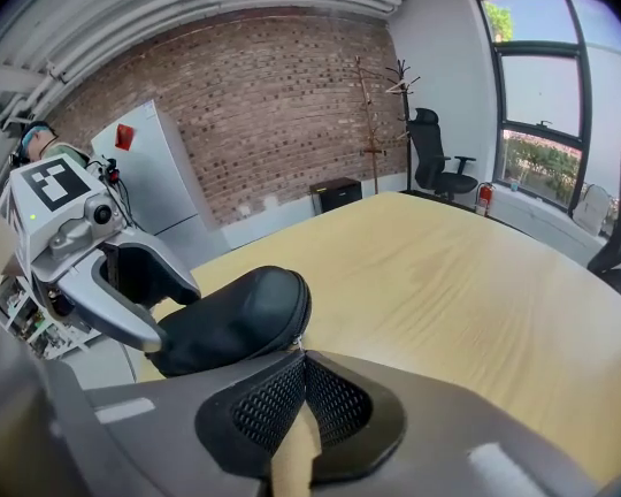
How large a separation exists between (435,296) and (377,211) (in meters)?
0.240

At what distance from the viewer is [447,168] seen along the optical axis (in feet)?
5.320

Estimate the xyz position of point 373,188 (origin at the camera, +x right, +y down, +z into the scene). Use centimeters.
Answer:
(84.4, -82.1, 220.6)

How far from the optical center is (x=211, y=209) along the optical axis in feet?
5.313

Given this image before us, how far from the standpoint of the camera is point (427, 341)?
0.121m

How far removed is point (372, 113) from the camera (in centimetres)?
172.9

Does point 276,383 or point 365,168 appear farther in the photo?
point 365,168

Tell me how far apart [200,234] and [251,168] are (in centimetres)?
85.8

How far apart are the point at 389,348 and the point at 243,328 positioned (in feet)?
0.390

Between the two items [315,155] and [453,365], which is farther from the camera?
[315,155]

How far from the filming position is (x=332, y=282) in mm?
208

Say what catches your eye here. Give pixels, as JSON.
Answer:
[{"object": "case", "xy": [231, 315]}]

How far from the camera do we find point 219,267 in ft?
0.970

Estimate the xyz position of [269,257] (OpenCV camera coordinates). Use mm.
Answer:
(-69, 14, 287)

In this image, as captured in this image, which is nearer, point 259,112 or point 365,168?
point 259,112

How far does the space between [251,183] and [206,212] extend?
552mm

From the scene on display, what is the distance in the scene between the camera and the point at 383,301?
0.550ft

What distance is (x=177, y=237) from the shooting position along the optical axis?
109.6 cm
